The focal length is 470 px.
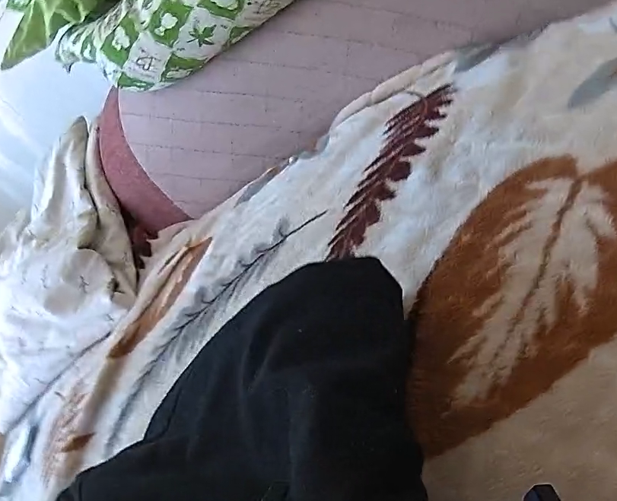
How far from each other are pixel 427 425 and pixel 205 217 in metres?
0.397

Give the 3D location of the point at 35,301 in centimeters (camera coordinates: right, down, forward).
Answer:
(-34.4, 3.9, 51.4)

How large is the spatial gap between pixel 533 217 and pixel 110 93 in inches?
23.07

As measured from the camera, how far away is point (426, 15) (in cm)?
36.8

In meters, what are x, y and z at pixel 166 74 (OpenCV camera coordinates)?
(-0.146, -0.179, 0.431)

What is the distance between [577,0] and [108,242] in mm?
551

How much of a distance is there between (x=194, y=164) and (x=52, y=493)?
35.9 cm

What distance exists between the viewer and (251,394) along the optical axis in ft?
0.503

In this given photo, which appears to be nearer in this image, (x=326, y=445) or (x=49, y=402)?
(x=326, y=445)

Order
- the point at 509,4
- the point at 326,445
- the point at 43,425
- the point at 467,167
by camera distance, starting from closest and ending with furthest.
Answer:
the point at 326,445 < the point at 467,167 < the point at 509,4 < the point at 43,425

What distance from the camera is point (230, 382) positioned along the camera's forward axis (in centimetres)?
16.7

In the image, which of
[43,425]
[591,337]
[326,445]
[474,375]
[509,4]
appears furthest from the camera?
[43,425]

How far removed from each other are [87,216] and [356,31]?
38.1 centimetres

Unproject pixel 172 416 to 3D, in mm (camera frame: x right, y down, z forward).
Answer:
(-61, 67, 186)

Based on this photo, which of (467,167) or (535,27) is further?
(535,27)

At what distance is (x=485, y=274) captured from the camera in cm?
19.1

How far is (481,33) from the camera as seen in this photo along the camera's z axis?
366mm

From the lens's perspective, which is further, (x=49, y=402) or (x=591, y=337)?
(x=49, y=402)

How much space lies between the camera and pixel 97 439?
37.1cm

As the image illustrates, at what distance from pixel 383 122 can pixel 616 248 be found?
0.242 meters

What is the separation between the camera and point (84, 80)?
75.2cm

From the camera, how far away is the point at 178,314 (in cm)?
38.6

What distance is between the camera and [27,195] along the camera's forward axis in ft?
3.096
